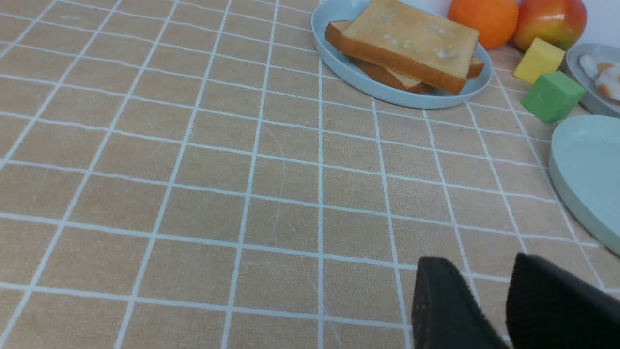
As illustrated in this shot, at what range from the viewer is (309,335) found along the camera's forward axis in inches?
8.94

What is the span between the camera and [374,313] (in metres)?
0.244

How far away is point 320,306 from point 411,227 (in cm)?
9.1

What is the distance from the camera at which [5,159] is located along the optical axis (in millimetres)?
263

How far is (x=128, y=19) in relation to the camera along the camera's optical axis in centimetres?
39.7

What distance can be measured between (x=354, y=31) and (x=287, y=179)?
182 millimetres

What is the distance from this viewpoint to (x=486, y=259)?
289 mm

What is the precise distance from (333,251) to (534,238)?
0.153m

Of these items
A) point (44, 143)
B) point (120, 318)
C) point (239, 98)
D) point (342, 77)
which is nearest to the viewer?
point (120, 318)

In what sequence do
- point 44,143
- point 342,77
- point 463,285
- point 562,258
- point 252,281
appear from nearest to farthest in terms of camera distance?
point 463,285
point 252,281
point 44,143
point 562,258
point 342,77

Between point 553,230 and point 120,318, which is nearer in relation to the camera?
point 120,318

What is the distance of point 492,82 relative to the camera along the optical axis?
461 millimetres

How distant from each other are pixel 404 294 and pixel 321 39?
0.280 metres

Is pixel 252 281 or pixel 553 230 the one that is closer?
pixel 252 281

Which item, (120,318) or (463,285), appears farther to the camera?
(120,318)

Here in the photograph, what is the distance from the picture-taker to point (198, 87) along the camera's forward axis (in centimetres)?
35.0

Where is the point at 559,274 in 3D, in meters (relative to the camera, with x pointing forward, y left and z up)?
(0.104, -0.058, -0.022)

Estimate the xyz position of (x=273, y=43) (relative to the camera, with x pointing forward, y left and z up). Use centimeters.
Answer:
(42.1, 3.8, 13.1)

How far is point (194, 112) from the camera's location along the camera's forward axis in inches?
12.92

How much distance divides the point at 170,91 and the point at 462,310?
0.987 ft

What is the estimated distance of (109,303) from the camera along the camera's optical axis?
0.711 ft

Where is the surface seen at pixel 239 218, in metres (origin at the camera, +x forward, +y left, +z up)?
(0.269, 0.045, -0.024)

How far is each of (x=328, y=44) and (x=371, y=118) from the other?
110 millimetres
